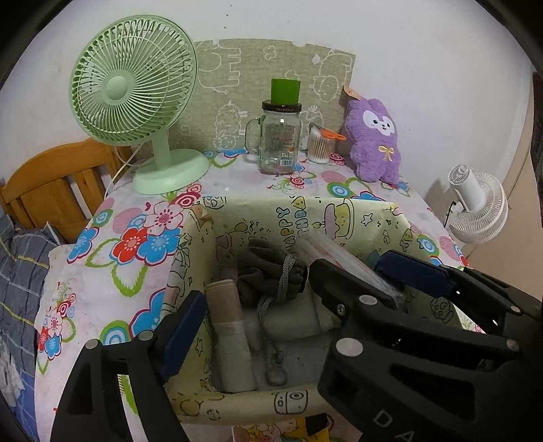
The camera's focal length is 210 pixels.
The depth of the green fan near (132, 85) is 17 cm.
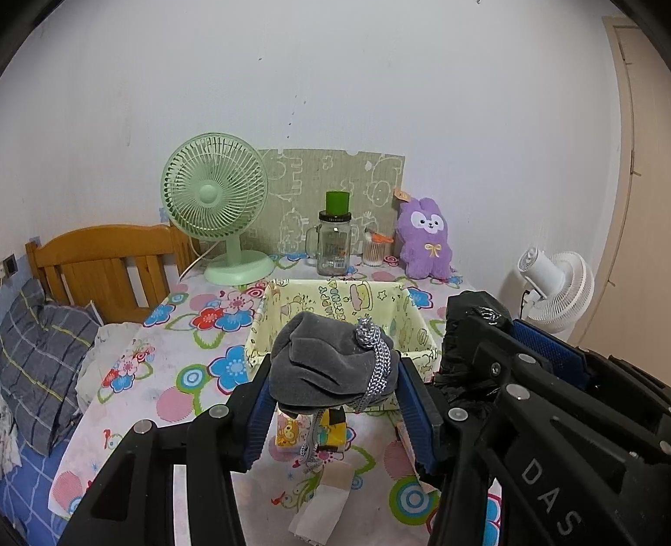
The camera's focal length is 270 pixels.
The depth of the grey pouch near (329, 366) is 9 cm.
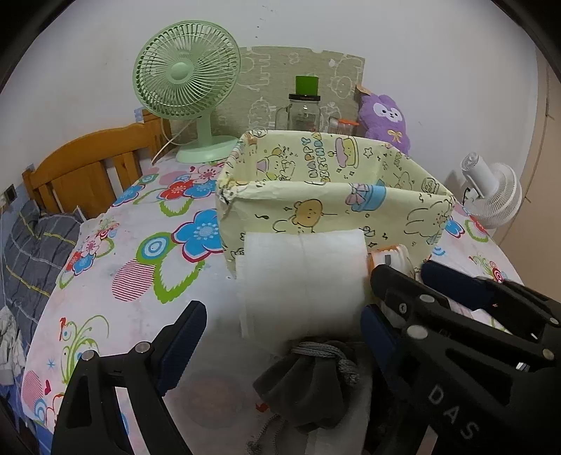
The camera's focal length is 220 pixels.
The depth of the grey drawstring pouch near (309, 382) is 9 cm.
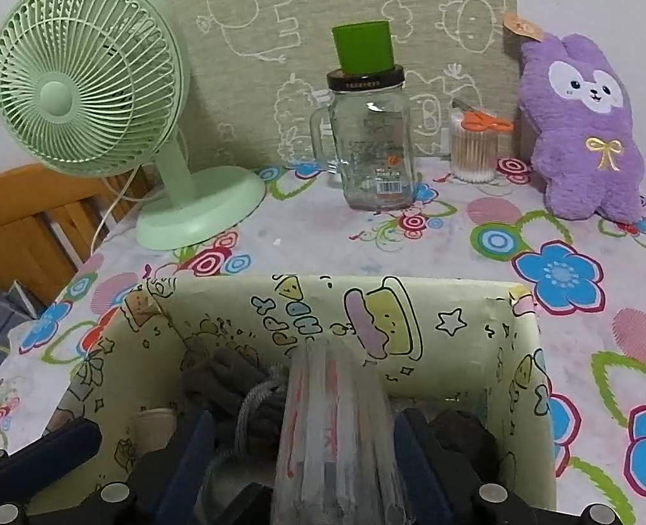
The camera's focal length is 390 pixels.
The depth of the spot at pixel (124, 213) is 58 cm.
